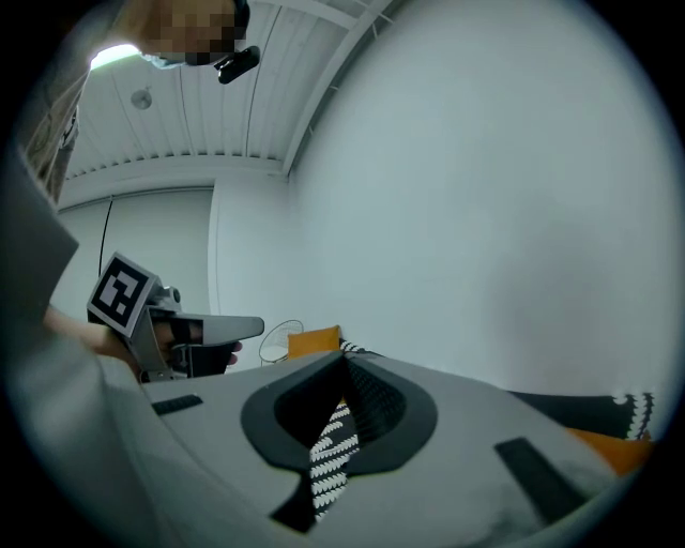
| 3D distance between the surface at column 259, row 341 and the surface at column 249, row 365 | 0.29 m |
| the surface at column 249, row 365 depth value | 1.48 m |
| camera range to the surface at column 238, row 209 | 1.70 m |
| viewer distance to the surface at column 248, row 234 | 1.73 m |
